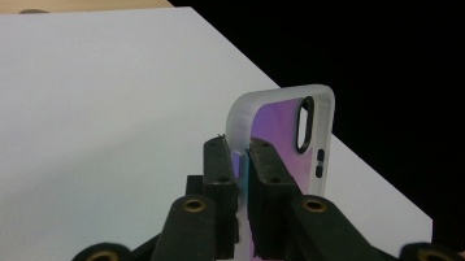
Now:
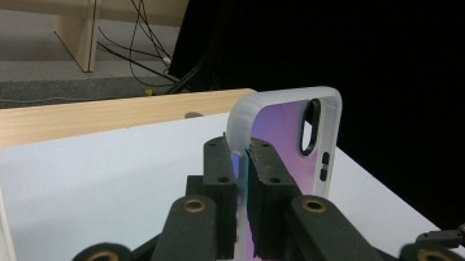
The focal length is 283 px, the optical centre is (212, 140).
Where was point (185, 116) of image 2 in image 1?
[20, 12]
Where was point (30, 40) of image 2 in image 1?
out of view
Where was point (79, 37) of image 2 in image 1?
out of view
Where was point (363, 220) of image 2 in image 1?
hidden
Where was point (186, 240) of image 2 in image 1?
on the gripper
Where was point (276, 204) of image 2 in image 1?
on the gripper
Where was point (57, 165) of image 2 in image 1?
out of view
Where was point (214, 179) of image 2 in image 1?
on the gripper
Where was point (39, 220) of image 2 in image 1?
out of view
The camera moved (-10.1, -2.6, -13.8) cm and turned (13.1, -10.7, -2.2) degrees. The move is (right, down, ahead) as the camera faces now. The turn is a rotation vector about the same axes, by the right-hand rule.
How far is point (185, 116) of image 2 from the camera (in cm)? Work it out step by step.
Same point in image 1: (20, 12)
Lens distortion: small
Without the rotation = (20, 12) rotated by (-13.1, 10.7, 2.2) degrees = (102, 87)
Disparity in x = 102 - 185 = -83 px
Pixels from centre = 102 - 212 = -110 px
Depth = (focal length · move right - pixels from centre · move ahead) / disparity = (283 · (-10.1) - (-110) · (-13.8)) / (-83) = (-2858.3 - 1518) / (-83) = -4376.3 / (-83) = 52.7 cm
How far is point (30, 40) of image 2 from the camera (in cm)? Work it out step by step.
Same point in image 1: out of view, so can't triangulate
Depth ≈ 164.0 cm
